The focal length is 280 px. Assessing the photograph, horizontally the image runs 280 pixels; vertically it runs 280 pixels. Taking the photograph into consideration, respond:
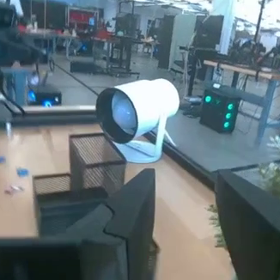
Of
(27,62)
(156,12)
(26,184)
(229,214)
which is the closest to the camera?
(229,214)

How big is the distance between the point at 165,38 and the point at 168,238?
4.25 m

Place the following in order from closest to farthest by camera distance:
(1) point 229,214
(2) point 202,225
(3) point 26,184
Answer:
(1) point 229,214, (2) point 202,225, (3) point 26,184

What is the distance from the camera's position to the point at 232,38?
3593 mm

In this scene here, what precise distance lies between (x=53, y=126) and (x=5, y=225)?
40.7cm

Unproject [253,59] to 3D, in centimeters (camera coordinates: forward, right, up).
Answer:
(323.5, 136.3, 96.8)

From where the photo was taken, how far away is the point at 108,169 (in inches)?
15.16

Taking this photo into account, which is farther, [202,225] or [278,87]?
[278,87]

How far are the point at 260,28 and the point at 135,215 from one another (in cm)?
393.6

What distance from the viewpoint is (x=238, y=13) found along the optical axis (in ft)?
11.46

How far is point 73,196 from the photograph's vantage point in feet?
1.28

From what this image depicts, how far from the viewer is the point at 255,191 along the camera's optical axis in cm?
8.1

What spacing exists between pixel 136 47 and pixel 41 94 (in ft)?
7.23

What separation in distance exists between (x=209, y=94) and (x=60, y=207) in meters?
3.49

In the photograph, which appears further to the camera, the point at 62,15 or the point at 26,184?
the point at 62,15

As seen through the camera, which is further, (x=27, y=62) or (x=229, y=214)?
(x=27, y=62)

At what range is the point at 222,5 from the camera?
361.4 centimetres

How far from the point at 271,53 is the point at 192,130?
1.36 metres

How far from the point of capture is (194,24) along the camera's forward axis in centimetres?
402.8

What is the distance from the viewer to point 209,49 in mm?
3791

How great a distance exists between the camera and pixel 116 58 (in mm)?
4505

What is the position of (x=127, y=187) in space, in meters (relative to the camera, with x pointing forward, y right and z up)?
(0.086, -0.004, -0.015)

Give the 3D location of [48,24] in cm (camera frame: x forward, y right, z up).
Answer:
(433.0, -138.4, 176.3)
